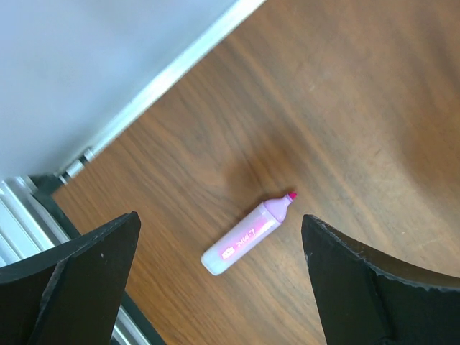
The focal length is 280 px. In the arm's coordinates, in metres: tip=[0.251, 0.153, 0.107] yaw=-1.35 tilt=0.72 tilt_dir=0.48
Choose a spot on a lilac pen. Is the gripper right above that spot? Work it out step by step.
Lilac pen: pixel (267, 215)
Spot straight below the gripper: (247, 186)
Gap right in the picture: about 0.018 m
Gap up in the picture: about -0.020 m
Picture right, in the arm's axes = (cos(yaw), sin(yaw)) = (cos(-1.35), sin(-1.35)) = (0.219, -0.976)
Picture up, in the arm's axes = (-sin(yaw), cos(yaw)) = (0.976, 0.219)
Move = gap right * picture right + gap up * picture up = 0.018 * (0.219, -0.976) + (-0.020) * (0.976, 0.219) = (-0.016, -0.022) m
New position = tip + move = (0.251, 0.153) + (-0.016, -0.022) = (0.235, 0.131) m
Distance to move = sqrt((-0.016)^2 + (-0.022)^2) = 0.027 m
Lined up (within 0.02 m)? 0.027 >= 0.02, so no
